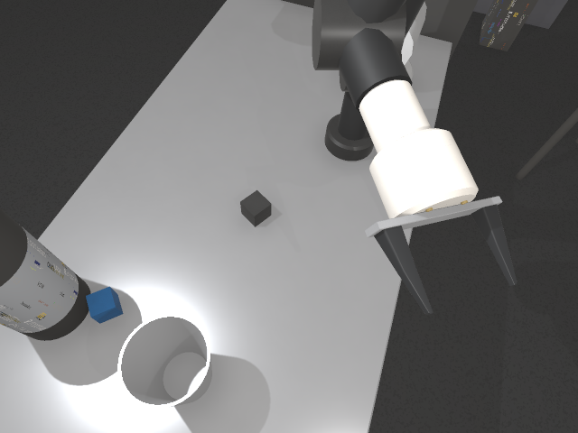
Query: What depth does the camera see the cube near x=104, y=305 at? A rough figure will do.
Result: 47 cm
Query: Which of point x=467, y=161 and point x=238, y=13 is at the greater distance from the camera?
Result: point x=467, y=161
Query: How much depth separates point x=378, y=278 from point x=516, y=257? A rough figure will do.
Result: 81 cm
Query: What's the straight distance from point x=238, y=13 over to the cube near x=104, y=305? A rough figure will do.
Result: 67 cm
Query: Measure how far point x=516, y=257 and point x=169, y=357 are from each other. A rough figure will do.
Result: 129 cm
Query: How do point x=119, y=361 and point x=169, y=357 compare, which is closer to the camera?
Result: point x=119, y=361
